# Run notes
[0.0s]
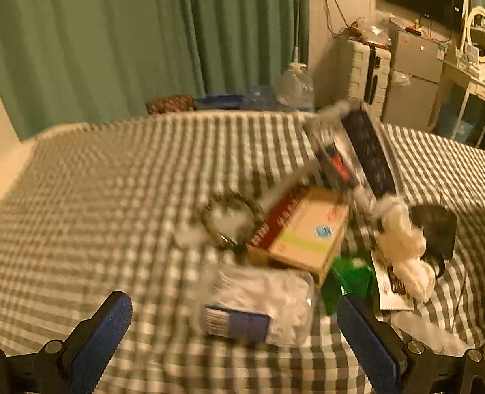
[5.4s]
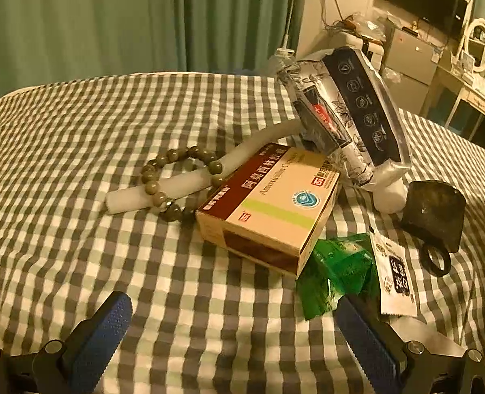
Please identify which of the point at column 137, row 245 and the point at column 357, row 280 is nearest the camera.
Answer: The point at column 357, row 280 is closest.
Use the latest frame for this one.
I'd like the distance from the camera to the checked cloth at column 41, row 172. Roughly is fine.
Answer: Roughly 0.21 m.
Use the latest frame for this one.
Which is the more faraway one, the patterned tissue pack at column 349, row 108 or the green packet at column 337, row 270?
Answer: The patterned tissue pack lies farther out.
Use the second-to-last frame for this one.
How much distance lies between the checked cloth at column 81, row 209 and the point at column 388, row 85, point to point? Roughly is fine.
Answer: Looks like 1.73 m.
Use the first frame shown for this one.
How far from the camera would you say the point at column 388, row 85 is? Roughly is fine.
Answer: Maybe 1.31 m.
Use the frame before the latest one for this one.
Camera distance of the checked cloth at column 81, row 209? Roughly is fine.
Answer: About 0.30 m from the camera.
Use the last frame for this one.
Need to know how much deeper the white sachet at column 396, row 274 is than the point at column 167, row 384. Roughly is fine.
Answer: Approximately 0.04 m.
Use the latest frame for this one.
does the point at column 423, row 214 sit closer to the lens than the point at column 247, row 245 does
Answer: No
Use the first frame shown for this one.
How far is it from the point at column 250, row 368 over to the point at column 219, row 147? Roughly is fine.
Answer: The distance is about 0.30 m.
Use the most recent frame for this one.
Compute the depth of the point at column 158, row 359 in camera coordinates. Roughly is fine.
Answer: 0.11 m from the camera.
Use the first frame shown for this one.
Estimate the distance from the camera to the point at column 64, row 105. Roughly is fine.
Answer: I'd estimate 0.68 m.
